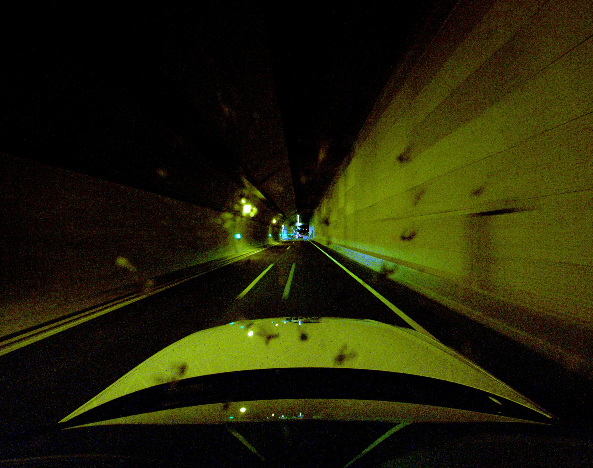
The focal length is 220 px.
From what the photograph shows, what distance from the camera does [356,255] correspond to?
12116 mm

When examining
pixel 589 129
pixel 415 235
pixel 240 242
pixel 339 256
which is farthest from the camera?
pixel 240 242

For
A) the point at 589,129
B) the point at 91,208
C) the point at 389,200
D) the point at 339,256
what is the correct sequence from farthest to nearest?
the point at 339,256 → the point at 389,200 → the point at 91,208 → the point at 589,129

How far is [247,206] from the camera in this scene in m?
19.4

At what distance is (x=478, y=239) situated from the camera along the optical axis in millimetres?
5013

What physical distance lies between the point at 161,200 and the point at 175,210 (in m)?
1.10

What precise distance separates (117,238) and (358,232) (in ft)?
41.4

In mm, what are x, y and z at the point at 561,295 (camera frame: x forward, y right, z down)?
(3235, 3807, 909)

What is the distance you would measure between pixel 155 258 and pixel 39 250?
3650 millimetres

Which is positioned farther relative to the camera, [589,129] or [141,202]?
[141,202]

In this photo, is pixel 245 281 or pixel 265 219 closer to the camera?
pixel 245 281

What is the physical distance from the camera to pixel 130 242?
7.22m

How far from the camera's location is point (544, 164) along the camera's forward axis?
349 cm

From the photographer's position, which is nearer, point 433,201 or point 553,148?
point 553,148

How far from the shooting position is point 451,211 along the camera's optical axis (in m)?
5.64

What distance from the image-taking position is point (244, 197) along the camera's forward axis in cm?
1765

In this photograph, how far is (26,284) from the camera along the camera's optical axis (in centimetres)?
437

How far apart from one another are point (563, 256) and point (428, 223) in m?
3.53

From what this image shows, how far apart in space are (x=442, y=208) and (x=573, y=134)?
299cm

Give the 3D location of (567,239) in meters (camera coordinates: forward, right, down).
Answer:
(3.18, 3.83, 0.09)

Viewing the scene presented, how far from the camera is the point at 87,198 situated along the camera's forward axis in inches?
226

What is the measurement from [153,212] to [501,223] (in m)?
10.3

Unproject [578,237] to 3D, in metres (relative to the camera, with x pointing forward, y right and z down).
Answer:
(3.05, 3.82, 0.07)
